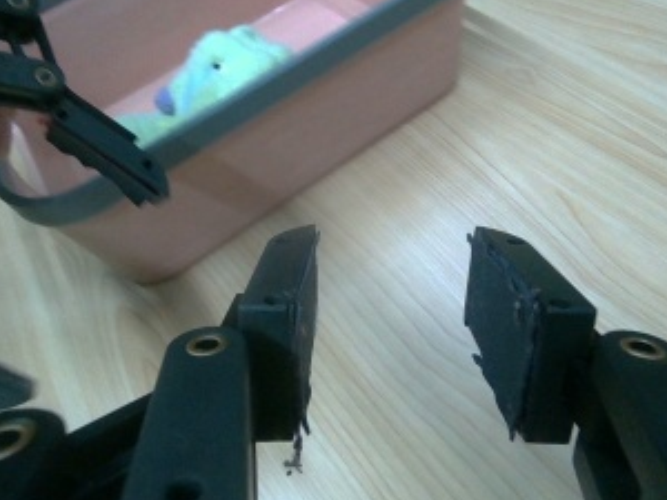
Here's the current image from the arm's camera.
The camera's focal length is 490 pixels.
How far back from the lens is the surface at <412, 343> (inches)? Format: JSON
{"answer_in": 9.0}
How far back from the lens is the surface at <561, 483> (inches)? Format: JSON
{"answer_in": 7.3}
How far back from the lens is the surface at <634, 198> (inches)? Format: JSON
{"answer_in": 9.6}
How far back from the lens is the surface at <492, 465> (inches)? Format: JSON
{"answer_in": 7.7}
